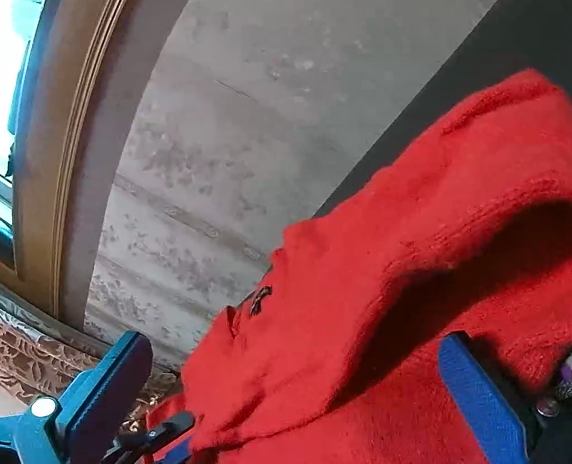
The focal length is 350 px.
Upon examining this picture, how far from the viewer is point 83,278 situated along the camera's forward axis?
53.4 centimetres

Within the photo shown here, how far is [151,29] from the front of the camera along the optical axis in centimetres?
30.3

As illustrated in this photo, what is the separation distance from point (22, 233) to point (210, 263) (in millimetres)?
376

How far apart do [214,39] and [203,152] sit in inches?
5.17

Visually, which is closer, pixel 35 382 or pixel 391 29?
pixel 391 29

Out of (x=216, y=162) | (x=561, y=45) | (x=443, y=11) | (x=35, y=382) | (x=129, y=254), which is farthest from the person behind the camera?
(x=35, y=382)

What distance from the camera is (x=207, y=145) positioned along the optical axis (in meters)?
0.379

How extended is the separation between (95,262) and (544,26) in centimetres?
63.4

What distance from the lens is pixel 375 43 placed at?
0.299 metres

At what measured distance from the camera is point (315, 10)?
0.285m

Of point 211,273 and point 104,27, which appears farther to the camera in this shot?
point 211,273

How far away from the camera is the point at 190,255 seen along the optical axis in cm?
47.5

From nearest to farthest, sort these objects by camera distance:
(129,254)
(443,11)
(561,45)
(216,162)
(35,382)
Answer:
(561,45)
(443,11)
(216,162)
(129,254)
(35,382)

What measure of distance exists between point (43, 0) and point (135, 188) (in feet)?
0.938

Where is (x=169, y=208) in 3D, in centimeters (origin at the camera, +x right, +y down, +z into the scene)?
(-15.2, -3.1, 43.2)

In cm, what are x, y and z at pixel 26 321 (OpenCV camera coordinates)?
(-54.9, 19.1, 55.9)

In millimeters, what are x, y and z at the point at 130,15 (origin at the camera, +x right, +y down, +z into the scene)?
(-170, -233, 293)

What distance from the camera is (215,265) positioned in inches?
18.88

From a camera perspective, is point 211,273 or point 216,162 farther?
point 211,273

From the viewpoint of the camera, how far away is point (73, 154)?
1.299ft

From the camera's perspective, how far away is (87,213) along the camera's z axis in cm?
45.1

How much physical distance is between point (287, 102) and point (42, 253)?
0.508 m

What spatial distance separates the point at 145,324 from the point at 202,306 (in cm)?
14.1
